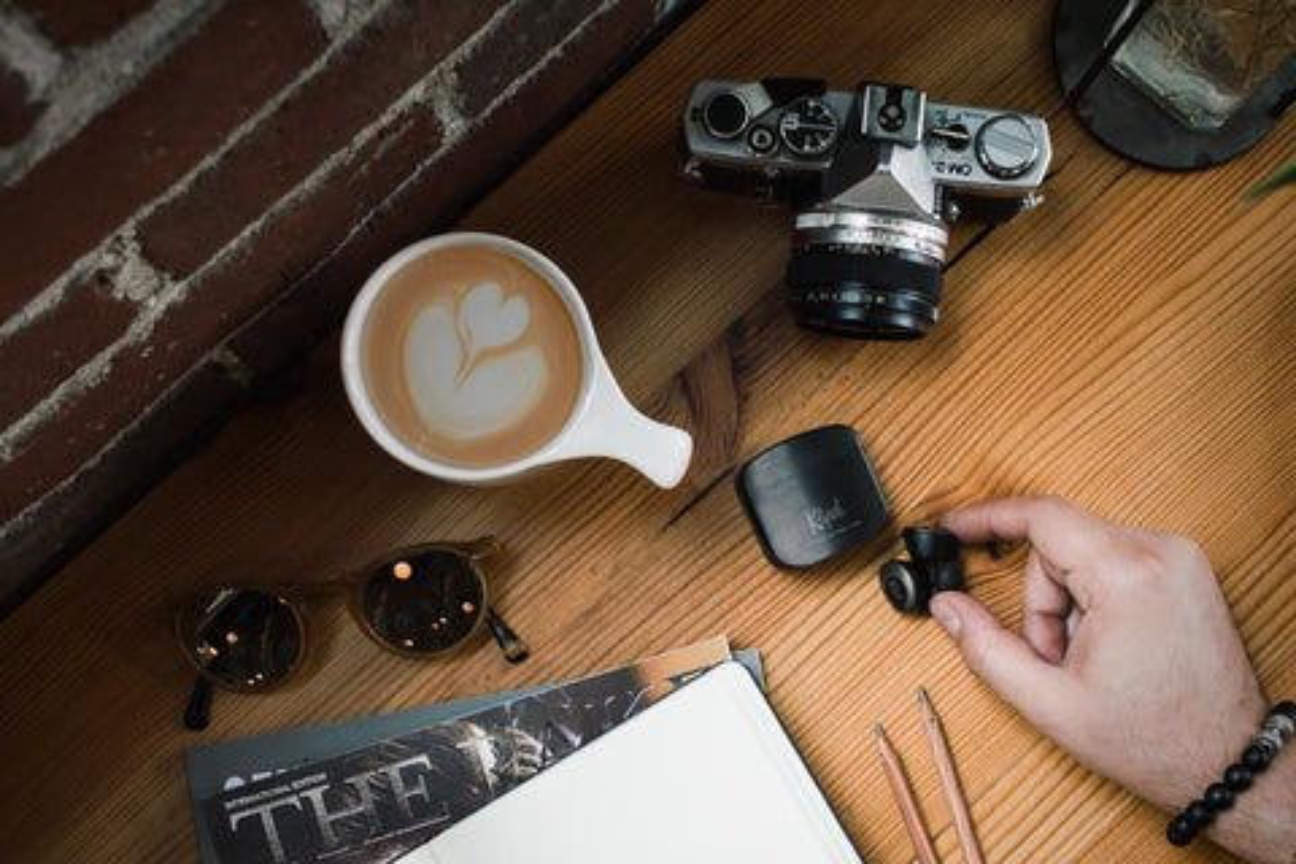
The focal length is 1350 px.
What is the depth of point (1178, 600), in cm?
55.5
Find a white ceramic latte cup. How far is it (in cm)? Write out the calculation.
Position in the image: (584, 419)
Opposite edges: (349, 311), (687, 460)
Apparent size = sqrt((687 - 349)^2 + (460 - 311)^2) = 369 px
Real size ≈ 13.8 cm
Distance from the camera = focal length * real size / apparent size = 1350 * 13.8 / 369 = 50.5 cm
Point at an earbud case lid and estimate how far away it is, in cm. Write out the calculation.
Position in the image: (814, 498)
Opposite edges: (751, 519), (876, 473)
Apparent size = sqrt((876 - 751)^2 + (519 - 473)^2) = 133 px
Real size ≈ 5.5 cm
Distance from the camera = focal length * real size / apparent size = 1350 * 5.5 / 133 = 55.8 cm
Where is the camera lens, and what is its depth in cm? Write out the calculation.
Position in the image: (865, 274)
Opposite edges: (789, 268), (940, 279)
Apparent size = sqrt((940 - 789)^2 + (279 - 268)^2) = 151 px
Real size ≈ 6.1 cm
Distance from the camera = focal length * real size / apparent size = 1350 * 6.1 / 151 = 54.5 cm
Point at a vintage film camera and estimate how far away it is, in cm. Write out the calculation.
Position in the image: (862, 187)
Opposite edges: (681, 144), (1032, 206)
Apparent size = sqrt((1032 - 681)^2 + (206 - 144)^2) = 356 px
Real size ≈ 14.2 cm
Distance from the camera = focal length * real size / apparent size = 1350 * 14.2 / 356 = 53.8 cm
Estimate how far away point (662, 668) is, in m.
0.562
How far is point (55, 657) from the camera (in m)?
0.547
